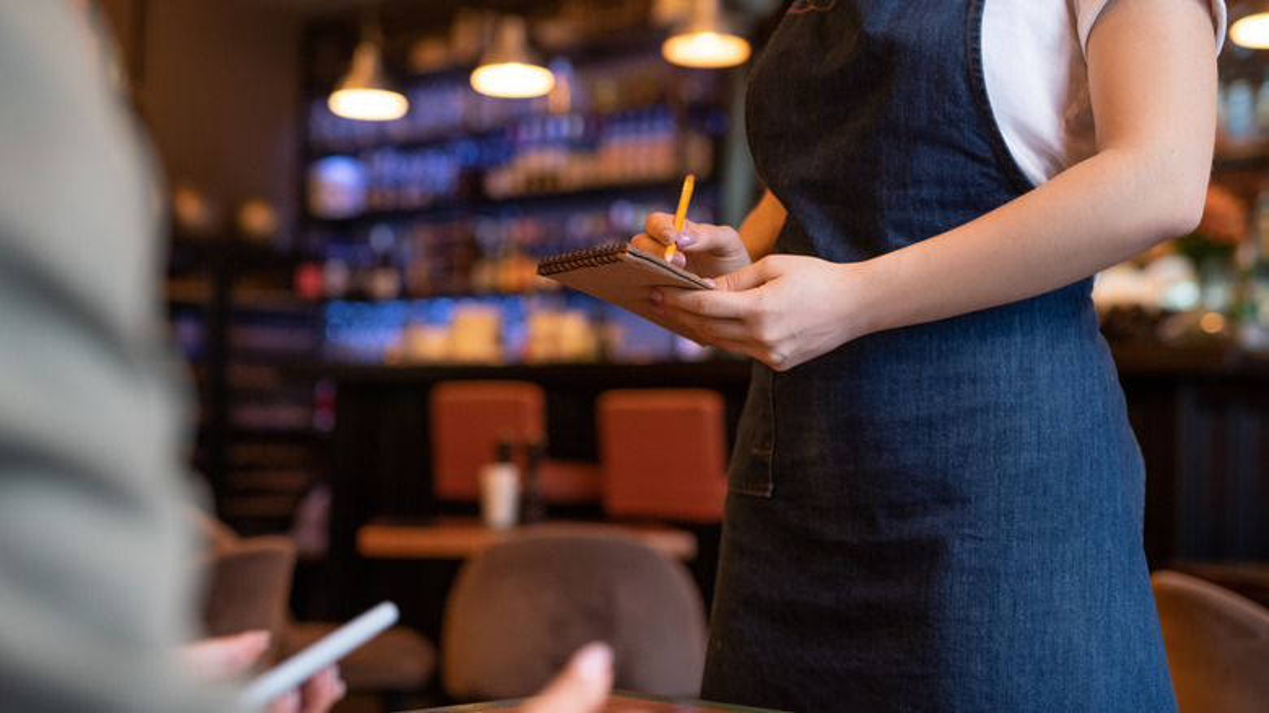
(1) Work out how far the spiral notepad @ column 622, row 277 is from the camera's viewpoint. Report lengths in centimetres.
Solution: 169.7
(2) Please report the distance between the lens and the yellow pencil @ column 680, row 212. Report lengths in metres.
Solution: 1.823
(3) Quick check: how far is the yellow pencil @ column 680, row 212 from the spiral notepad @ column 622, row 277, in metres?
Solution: 0.158
